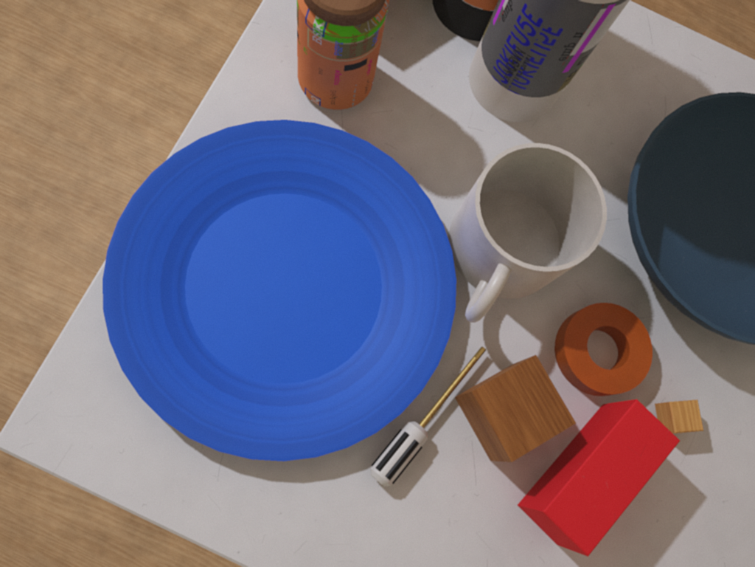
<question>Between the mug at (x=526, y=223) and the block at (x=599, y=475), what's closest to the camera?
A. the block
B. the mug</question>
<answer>A</answer>
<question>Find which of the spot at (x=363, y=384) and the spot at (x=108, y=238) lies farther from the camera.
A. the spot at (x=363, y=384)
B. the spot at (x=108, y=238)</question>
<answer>B</answer>
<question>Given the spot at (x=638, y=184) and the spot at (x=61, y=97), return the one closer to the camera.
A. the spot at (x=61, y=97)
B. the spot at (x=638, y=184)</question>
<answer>B</answer>
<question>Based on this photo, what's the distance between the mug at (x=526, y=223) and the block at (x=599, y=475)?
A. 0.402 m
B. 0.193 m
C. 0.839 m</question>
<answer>B</answer>
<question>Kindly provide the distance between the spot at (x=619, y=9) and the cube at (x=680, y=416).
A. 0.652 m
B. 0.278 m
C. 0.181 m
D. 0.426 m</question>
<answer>B</answer>
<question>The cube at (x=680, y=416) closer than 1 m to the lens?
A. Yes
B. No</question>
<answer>A</answer>
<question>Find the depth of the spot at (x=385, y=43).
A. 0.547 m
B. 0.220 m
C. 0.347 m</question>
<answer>A</answer>
